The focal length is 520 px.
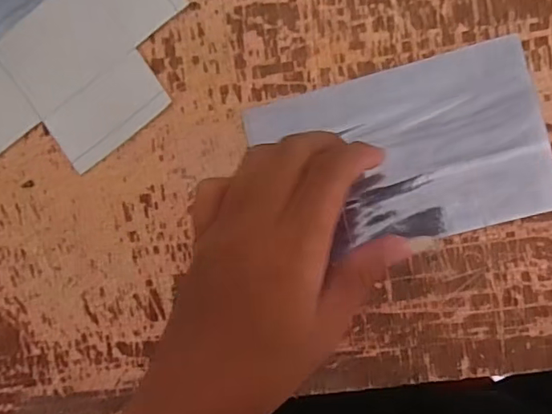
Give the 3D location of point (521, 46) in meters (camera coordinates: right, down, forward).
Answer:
(0.144, -0.093, 0.300)

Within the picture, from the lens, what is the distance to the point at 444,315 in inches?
11.82

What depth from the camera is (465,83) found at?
0.984 feet

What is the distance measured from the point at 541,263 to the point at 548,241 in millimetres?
14

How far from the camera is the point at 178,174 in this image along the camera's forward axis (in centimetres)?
34.1

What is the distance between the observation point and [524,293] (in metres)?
0.292

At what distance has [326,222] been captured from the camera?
0.232 metres

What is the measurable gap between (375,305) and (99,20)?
0.837 ft

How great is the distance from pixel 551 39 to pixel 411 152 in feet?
0.348

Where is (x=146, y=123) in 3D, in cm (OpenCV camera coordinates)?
(-8.3, -5.3, 34.7)

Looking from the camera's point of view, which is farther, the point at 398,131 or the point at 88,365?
the point at 88,365

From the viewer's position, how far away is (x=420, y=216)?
1.004ft

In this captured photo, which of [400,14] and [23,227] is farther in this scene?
[23,227]

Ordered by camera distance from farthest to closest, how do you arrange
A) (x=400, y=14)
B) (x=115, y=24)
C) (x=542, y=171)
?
(x=115, y=24) → (x=400, y=14) → (x=542, y=171)

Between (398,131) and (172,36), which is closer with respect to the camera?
(398,131)

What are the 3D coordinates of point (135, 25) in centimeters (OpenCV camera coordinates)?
(-8.9, -11.6, 35.2)

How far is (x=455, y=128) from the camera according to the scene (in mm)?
298

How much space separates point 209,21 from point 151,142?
86 mm

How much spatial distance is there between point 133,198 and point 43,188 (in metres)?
0.063

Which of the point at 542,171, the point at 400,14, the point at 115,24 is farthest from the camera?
the point at 115,24

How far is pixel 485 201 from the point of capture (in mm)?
298

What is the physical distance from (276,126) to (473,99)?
118 mm

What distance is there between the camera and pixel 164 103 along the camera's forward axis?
34.6cm
